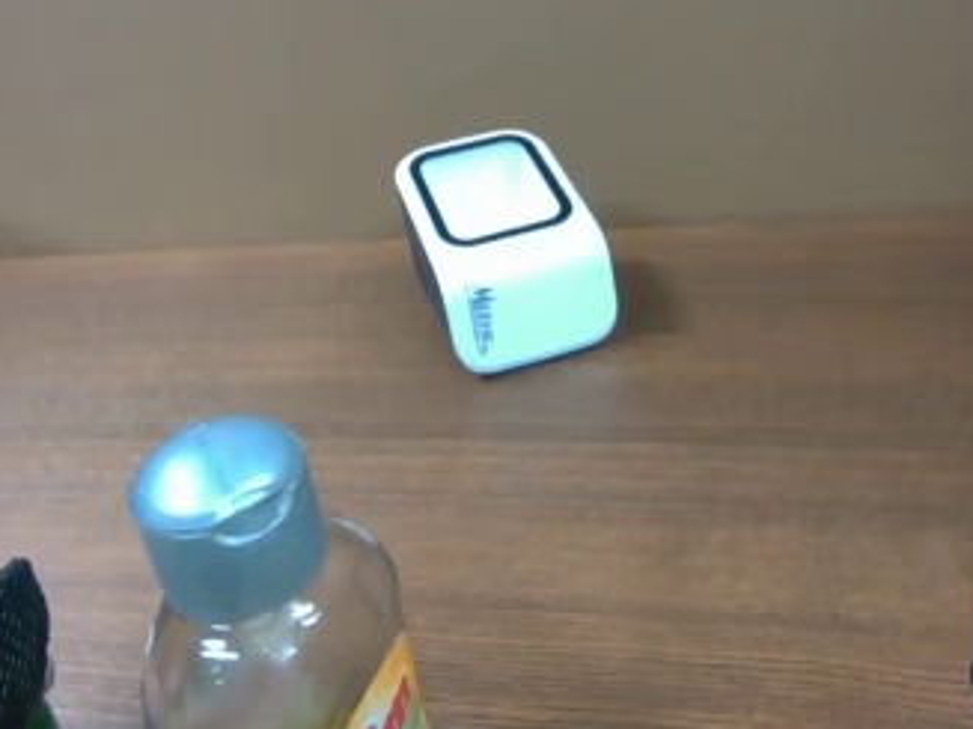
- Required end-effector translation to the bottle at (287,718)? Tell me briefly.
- The fingertips need to go 4.1cm to the left, 7.7cm down and 5.3cm forward.
